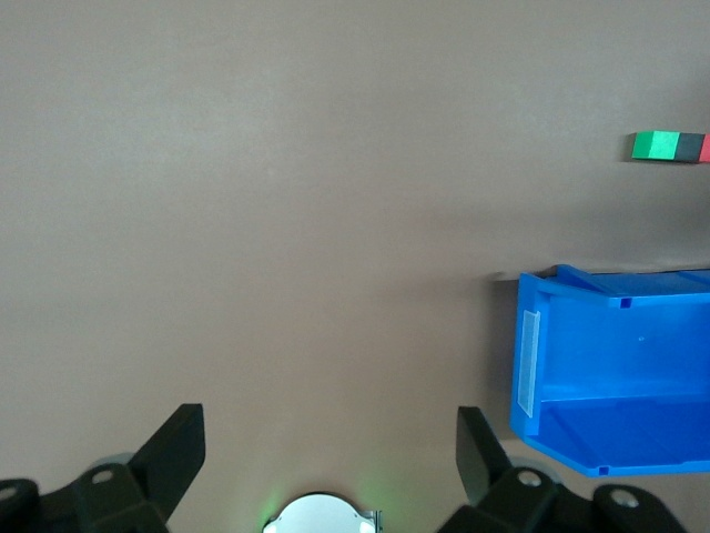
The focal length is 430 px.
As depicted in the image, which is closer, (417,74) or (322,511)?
(417,74)

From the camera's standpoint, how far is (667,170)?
0.597 metres

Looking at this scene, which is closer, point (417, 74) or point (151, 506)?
point (151, 506)

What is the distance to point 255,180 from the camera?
0.591 metres

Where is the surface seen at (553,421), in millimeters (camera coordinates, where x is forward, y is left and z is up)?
(642, -293, -226)

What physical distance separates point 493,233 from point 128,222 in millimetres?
517

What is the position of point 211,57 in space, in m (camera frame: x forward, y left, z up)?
(0.552, 0.190, 0.277)

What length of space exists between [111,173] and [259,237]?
0.217m

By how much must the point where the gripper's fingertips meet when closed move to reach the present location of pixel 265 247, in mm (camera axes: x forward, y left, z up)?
(449, 121, 97)

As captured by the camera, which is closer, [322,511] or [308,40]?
[308,40]

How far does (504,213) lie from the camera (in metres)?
0.608

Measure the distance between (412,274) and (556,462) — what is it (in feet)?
1.343

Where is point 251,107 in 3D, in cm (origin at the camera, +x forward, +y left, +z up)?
(56.8, 14.2, 21.7)

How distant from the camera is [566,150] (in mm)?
588

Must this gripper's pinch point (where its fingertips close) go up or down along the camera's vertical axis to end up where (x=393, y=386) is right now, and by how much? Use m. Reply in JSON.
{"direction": "down", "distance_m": 0.118}

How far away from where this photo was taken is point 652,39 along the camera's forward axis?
0.556 metres

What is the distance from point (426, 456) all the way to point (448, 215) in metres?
0.393

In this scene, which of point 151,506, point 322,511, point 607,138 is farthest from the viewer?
point 322,511

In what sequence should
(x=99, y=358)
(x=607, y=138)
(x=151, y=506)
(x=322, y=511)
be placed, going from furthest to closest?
(x=322, y=511) → (x=99, y=358) → (x=607, y=138) → (x=151, y=506)

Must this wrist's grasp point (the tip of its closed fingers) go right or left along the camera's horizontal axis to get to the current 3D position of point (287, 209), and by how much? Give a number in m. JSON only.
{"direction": "left", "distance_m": 0.088}

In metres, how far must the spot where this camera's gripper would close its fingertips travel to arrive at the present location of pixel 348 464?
0.595

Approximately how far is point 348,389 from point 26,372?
496mm

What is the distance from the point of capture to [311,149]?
22.93 inches

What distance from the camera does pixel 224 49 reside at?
550 millimetres

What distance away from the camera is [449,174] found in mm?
594

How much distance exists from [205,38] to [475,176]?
1.304ft

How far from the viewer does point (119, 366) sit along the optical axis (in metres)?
0.654
